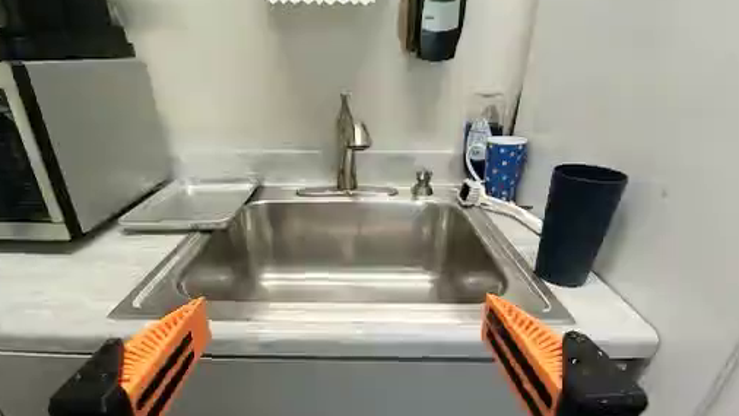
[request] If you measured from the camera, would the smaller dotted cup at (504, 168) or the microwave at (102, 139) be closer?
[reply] The microwave
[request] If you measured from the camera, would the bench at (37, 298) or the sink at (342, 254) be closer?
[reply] The bench
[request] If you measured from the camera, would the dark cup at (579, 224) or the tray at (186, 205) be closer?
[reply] The dark cup
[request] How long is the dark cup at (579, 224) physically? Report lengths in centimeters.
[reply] 18.5 cm
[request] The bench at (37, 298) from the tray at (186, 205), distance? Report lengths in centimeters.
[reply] 35.7 cm
